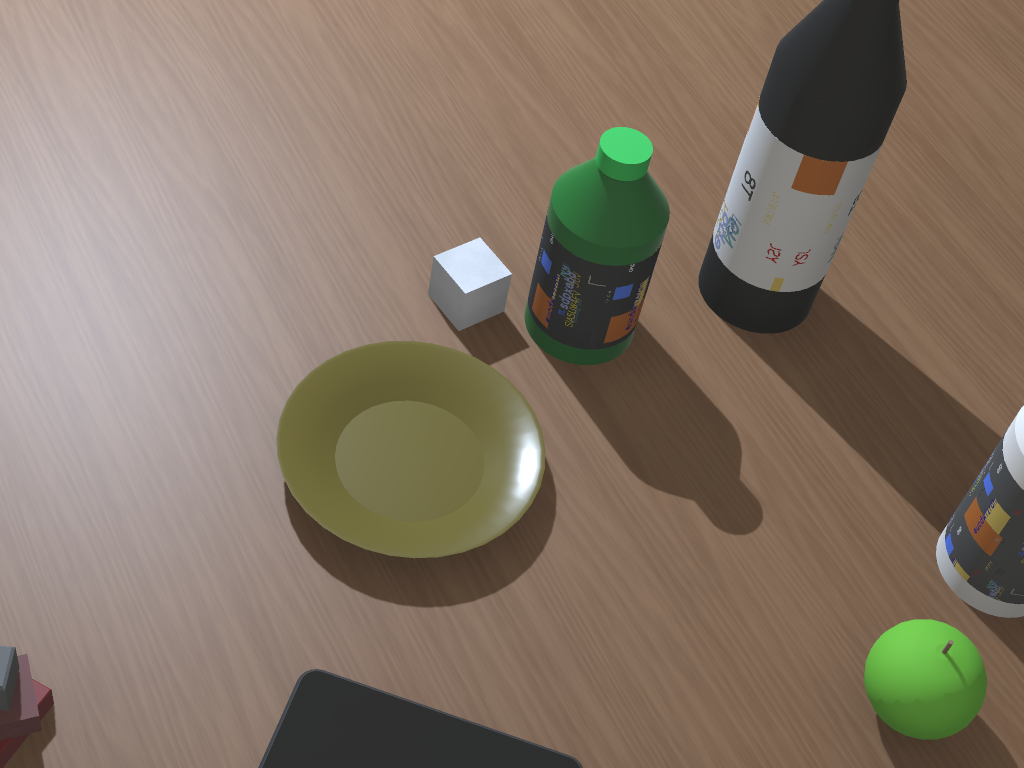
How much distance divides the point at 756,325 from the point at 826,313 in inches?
2.21

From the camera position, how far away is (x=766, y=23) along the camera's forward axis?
3.986 ft

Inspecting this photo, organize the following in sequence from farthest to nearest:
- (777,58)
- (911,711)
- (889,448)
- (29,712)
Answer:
1. (889,448)
2. (777,58)
3. (911,711)
4. (29,712)

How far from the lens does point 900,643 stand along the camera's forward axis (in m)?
0.816

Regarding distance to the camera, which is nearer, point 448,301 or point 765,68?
point 448,301

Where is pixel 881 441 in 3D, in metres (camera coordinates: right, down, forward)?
(0.226, 0.035, 0.967)

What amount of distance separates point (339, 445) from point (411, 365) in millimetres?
68

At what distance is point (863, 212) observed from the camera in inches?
43.13

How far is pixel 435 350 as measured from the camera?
36.92 inches

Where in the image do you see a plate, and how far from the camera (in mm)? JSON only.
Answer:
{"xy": [410, 449], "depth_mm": 907}

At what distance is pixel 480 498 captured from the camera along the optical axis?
35.02 inches

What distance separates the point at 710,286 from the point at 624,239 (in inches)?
5.32

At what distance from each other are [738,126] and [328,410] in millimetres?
403

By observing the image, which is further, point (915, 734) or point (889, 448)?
point (889, 448)

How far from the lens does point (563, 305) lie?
93.7 centimetres

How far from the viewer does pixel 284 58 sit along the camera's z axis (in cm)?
111.0

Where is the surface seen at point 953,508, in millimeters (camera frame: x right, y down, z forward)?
(263, 74, 942)

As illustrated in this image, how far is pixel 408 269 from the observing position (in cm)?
100.1
